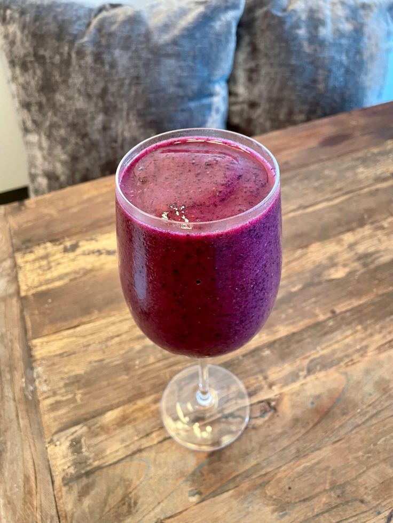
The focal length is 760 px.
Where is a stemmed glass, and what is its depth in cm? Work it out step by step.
Location: (201, 294)
Opposite edges: (198, 131), (204, 448)
Apparent size = sqrt((204 - 198)^2 + (448 - 131)^2) = 317 px
Real size: about 15.1 cm
Distance from the camera = focal length * real size / apparent size = 760 * 15.1 / 317 = 36.2 cm
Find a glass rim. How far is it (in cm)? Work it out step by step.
Location: (198, 225)
Opposite edges: (115, 190), (278, 170)
Apparent size = sqrt((278 - 115)^2 + (190 - 170)^2) = 164 px
Real size: about 7.7 cm
Distance from the camera = focal length * real size / apparent size = 760 * 7.7 / 164 = 35.7 cm
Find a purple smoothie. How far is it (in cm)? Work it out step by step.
Location: (193, 258)
Opposite edges: (195, 138), (203, 355)
Apparent size = sqrt((203 - 195)^2 + (355 - 138)^2) = 217 px
Real size: about 10.3 cm
Distance from the camera = focal length * real size / apparent size = 760 * 10.3 / 217 = 36.1 cm
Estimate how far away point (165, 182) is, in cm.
36.2
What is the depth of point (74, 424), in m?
0.419
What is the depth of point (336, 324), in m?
0.463
